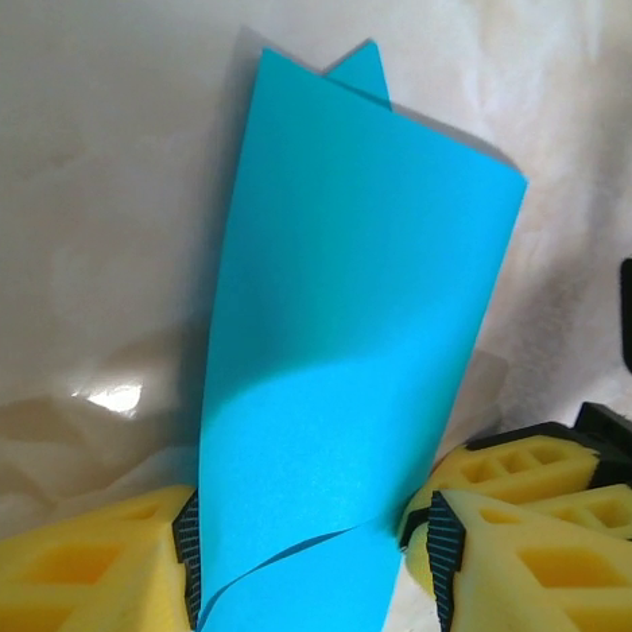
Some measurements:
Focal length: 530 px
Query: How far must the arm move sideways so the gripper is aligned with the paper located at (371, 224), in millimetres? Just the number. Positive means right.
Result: 10
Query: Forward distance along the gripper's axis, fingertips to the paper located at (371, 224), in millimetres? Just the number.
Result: 32
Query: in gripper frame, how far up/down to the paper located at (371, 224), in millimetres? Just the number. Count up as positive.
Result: 43
